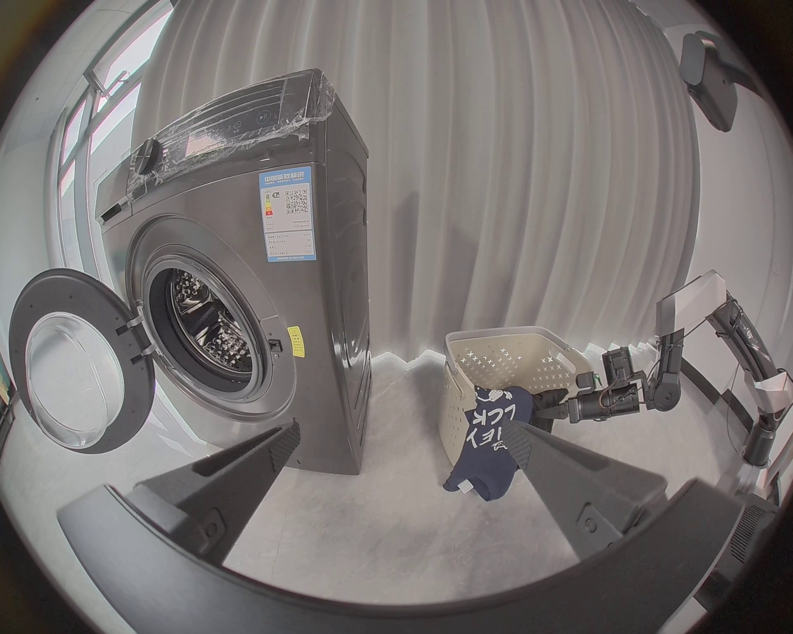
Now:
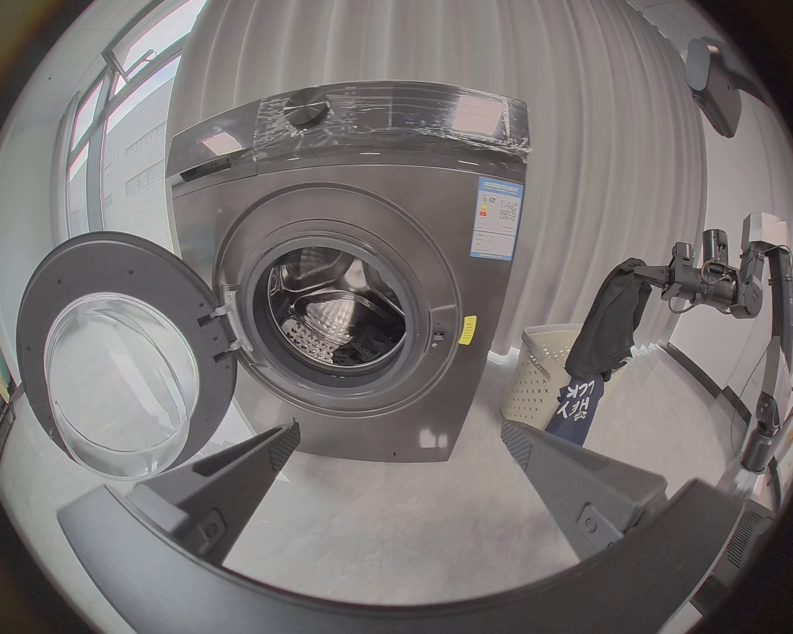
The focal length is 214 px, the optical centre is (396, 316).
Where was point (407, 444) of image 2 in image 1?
[306, 453]
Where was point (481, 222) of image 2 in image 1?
[270, 223]
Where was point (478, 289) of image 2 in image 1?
[290, 297]
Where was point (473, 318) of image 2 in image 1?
[296, 329]
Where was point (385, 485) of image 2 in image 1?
[294, 490]
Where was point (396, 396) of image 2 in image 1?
[269, 404]
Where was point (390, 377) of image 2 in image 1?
[254, 385]
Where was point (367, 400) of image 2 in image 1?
[249, 405]
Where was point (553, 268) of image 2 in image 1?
[507, 263]
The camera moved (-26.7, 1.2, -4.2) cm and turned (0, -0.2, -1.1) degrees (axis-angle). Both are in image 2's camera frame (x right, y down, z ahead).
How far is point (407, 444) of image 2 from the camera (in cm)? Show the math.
In image 1: (306, 453)
Lens distortion: too large to triangulate
Depth by eye ≈ 50.7 cm
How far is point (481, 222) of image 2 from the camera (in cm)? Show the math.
In image 1: (270, 223)
Lens distortion: too large to triangulate
Depth by eye ≈ 26.8 cm
